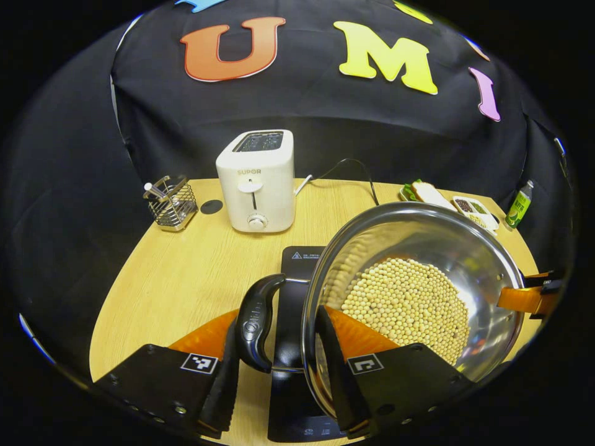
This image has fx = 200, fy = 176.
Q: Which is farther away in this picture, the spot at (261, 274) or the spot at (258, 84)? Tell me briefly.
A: It's the spot at (258, 84).
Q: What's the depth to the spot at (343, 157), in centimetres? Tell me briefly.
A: Roughly 53cm.
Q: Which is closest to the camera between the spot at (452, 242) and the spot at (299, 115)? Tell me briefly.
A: Going with the spot at (452, 242).
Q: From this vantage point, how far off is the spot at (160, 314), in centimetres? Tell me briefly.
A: Depth: 21cm.
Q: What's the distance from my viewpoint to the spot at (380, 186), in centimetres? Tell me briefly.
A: 50cm, roughly.
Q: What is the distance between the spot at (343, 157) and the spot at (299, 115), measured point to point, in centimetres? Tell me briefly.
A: It comes to 18cm.
